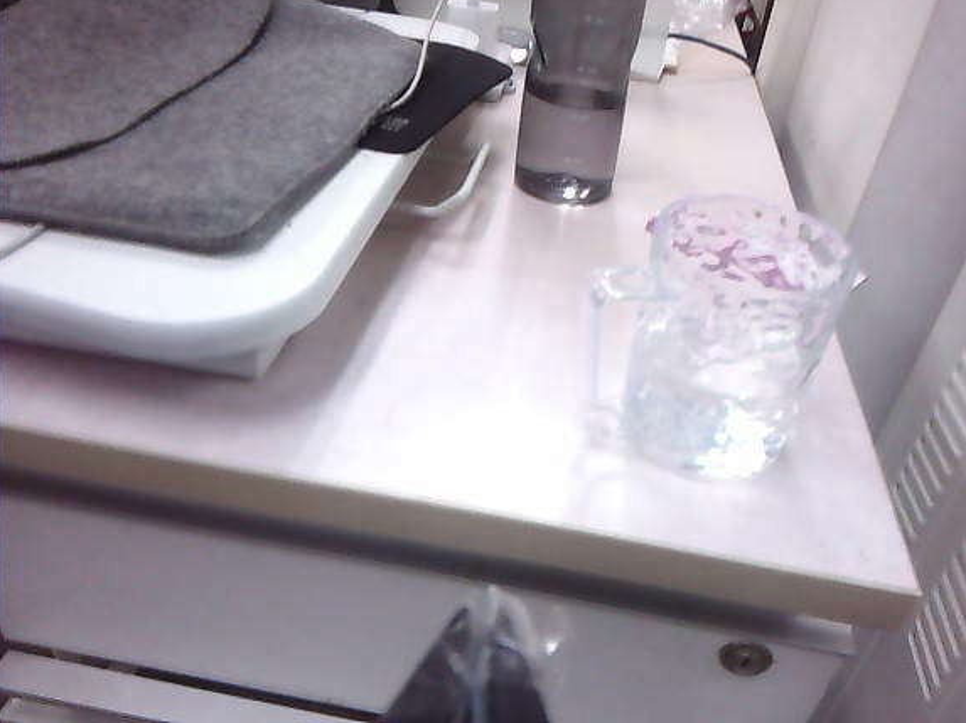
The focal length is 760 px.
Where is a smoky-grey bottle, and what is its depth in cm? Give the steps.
Pixel: (579, 66)
Edge pixels: (533, 51), (630, 61)
Apparent size = √((630 − 533)² + (61 − 51)²) = 98 px
Real size ≈ 6.2 cm
Distance from the camera = focal length × real size / apparent size = 760 × 6.2 / 98 = 48.1 cm
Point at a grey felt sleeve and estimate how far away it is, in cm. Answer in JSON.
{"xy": [150, 83], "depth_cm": 41.2}
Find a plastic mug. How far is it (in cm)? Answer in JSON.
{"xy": [730, 337], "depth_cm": 27.9}
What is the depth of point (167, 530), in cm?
33.6
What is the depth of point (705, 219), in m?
0.317
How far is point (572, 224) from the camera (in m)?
0.503
